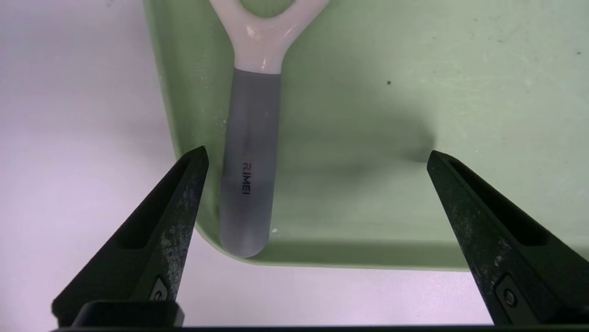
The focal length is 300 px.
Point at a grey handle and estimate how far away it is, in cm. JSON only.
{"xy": [254, 109], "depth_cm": 10.8}
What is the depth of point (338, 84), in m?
0.120
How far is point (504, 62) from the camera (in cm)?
11.2
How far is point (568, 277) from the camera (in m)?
0.065
